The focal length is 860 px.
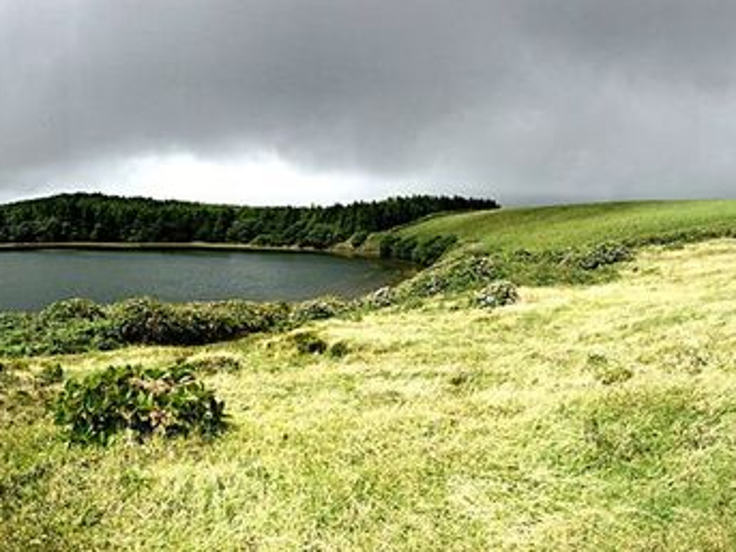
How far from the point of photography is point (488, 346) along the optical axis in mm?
27824

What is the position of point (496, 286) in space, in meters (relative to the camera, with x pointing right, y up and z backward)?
(5.65, -0.52, -44.70)

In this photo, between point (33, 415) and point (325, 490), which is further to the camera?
point (33, 415)

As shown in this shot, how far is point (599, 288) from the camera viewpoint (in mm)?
44327

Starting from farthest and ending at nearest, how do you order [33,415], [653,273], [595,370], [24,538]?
1. [653,273]
2. [595,370]
3. [33,415]
4. [24,538]

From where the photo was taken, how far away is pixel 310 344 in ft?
97.3

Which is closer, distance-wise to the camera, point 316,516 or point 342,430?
point 316,516

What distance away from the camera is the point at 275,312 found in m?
49.0

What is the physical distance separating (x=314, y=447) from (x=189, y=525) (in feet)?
11.4

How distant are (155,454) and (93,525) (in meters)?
2.72

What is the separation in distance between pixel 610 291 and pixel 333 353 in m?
19.1

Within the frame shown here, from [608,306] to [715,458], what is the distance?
22.0 metres

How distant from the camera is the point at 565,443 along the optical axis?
15831mm

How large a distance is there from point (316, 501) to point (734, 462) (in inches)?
247

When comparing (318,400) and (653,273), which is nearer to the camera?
(318,400)

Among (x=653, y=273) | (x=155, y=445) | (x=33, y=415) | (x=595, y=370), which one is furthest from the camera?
(x=653, y=273)

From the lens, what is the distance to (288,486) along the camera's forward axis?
14.1m

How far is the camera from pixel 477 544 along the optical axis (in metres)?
12.6

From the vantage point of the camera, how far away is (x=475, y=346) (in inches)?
1104

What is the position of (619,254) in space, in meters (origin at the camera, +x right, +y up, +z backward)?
(16.84, 1.54, -68.72)

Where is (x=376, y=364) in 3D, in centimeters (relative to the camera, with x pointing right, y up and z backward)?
(3, -251, -2543)

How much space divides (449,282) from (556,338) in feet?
95.9

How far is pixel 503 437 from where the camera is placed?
53.7 feet
